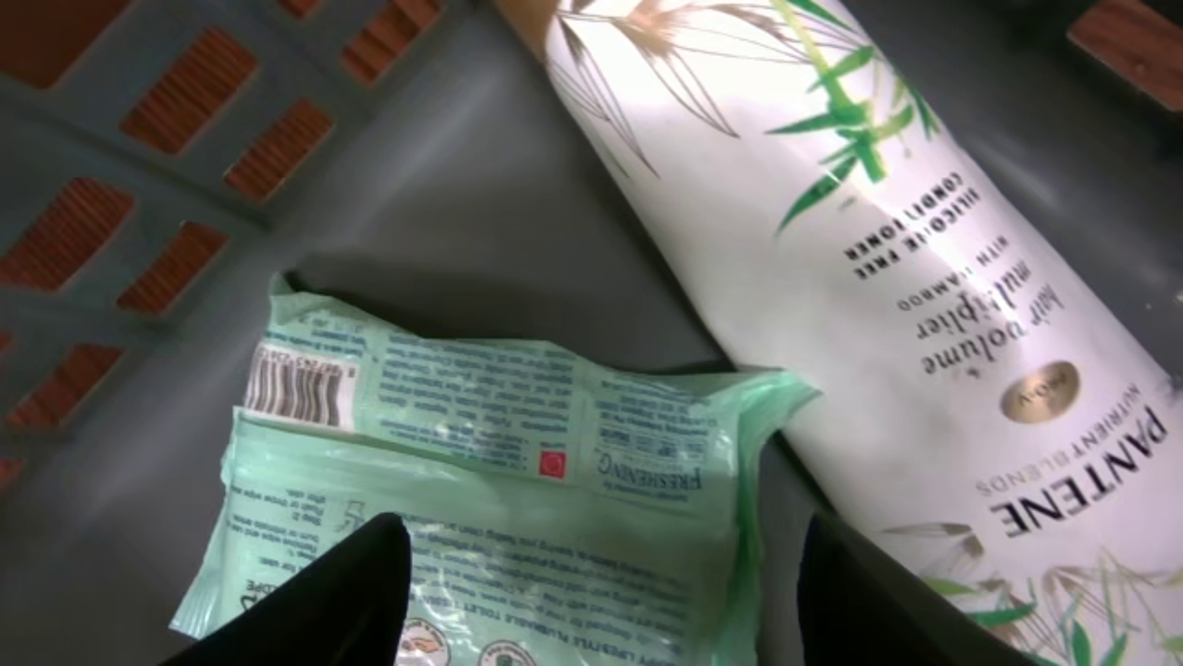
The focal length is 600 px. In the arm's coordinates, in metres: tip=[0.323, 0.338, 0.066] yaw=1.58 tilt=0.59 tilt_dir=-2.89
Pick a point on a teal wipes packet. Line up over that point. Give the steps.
Teal wipes packet: pixel (561, 468)
Spot straight below the gripper: (604, 524)
Error right in the picture: about -0.008 m
Error up in the picture: about 0.010 m
Picture right, in the arm's axes = (cos(yaw), sin(yaw)) = (cos(1.58), sin(1.58)) = (-0.009, 1.000)
Picture up, in the arm's axes = (-sin(yaw), cos(yaw)) = (-1.000, -0.009)
Move = error right * picture right + error up * picture up = -0.008 * (-0.009, 1.000) + 0.010 * (-1.000, -0.009) = (-0.010, -0.008) m
Target = tip + move = (0.323, 0.338) + (-0.010, -0.008) = (0.313, 0.330) m
Distance to move = sqrt((-0.010)^2 + (-0.008)^2) = 0.013 m
Lined up before the move (within 0.02 m)? 0.013 < 0.02, so yes
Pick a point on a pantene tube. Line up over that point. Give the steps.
Pantene tube: pixel (987, 443)
Spot straight below the gripper: (604, 524)
Error right in the picture: about 0.063 m
Error up in the picture: about 0.017 m
Picture right, in the arm's axes = (cos(yaw), sin(yaw)) = (cos(1.58), sin(1.58)) = (-0.009, 1.000)
Picture up, in the arm's axes = (-sin(yaw), cos(yaw)) = (-1.000, -0.009)
Move = error right * picture right + error up * picture up = 0.063 * (-0.009, 1.000) + 0.017 * (-1.000, -0.009) = (-0.018, 0.063) m
Target = tip + move = (0.323, 0.338) + (-0.018, 0.063) = (0.305, 0.401) m
Distance to move = sqrt((-0.018)^2 + 0.063^2) = 0.066 m
Lined up before the move (within 0.02 m)? 0.066 >= 0.02, so no
